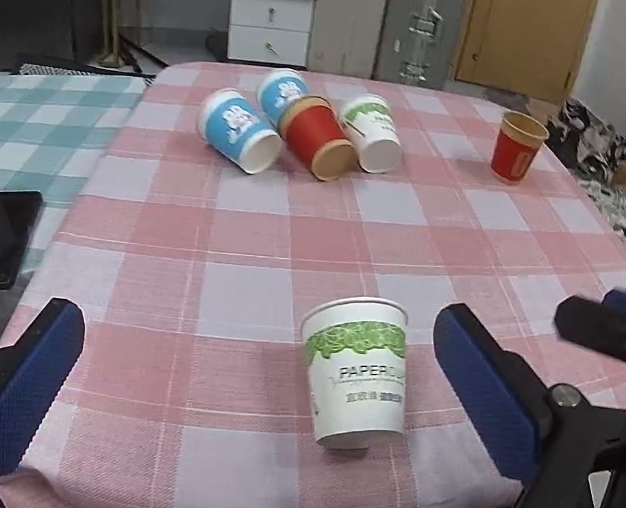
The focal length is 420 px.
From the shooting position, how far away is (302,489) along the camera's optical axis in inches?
9.41

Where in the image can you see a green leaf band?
(356,339)

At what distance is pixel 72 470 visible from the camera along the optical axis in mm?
210

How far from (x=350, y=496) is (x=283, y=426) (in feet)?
0.222

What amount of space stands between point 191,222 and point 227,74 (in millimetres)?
397

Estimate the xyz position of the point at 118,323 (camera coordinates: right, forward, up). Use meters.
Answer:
(-0.147, 0.298, -0.058)

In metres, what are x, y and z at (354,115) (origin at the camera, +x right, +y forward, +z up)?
(0.054, 0.503, 0.170)

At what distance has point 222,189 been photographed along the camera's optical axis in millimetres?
439

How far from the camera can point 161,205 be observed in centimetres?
40.3

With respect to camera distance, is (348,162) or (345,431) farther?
(348,162)

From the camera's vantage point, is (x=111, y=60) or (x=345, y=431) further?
(x=111, y=60)

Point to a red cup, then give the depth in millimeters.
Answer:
(516, 148), 511 millimeters

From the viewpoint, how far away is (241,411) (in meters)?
0.272

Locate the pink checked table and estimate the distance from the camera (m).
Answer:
(338, 232), 0.422 m

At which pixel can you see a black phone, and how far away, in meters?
(3, 239), 0.414 meters

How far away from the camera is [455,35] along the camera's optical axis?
1.638m

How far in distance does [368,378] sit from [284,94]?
392 millimetres

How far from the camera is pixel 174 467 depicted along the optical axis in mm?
232

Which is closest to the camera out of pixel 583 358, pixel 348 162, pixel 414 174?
pixel 583 358

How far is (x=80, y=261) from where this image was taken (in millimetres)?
331

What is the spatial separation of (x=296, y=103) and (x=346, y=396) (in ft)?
1.162
